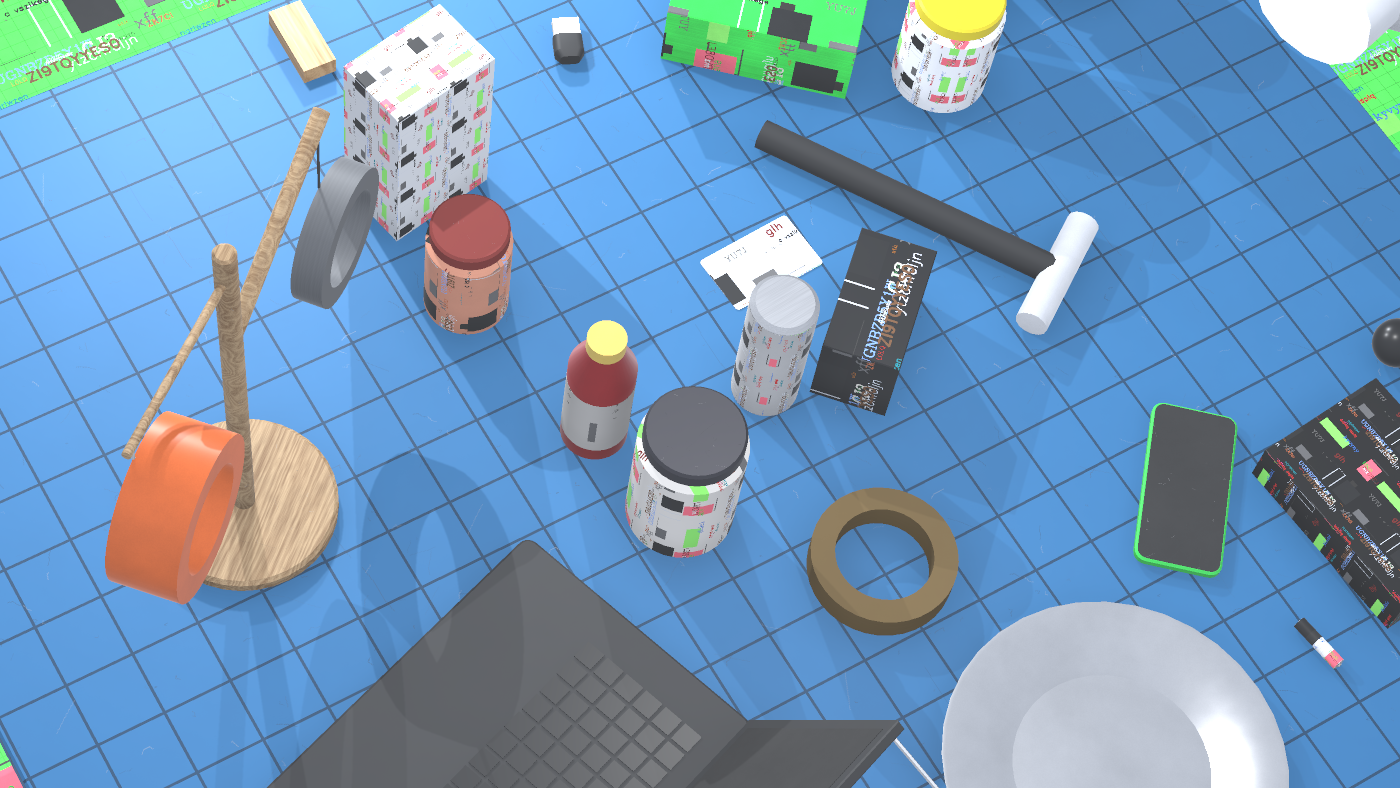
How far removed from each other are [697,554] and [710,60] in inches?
17.88

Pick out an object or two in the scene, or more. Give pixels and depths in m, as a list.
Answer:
- bottle [599,392]: 2.123 m
- can [774,344]: 2.145 m

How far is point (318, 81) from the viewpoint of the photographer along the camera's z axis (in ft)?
7.73

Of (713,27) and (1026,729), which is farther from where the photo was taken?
(713,27)

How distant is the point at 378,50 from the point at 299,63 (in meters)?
0.19

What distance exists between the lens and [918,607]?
215.2cm

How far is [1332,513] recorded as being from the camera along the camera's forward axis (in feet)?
7.25

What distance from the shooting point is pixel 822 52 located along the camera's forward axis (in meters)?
2.35

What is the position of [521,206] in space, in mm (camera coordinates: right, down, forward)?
(-144, -151, 2317)

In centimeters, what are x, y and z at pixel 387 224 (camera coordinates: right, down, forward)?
(-24.8, -13.5, 228.2)

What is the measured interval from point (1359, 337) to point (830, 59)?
487 mm

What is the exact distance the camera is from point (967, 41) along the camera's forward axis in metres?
2.32

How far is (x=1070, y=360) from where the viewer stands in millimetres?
2299

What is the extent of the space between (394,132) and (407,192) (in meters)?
0.09

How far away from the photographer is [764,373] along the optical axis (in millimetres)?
2185

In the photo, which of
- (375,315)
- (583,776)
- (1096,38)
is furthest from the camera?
(1096,38)

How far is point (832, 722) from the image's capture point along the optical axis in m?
2.00

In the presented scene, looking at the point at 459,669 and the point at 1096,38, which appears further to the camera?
the point at 1096,38
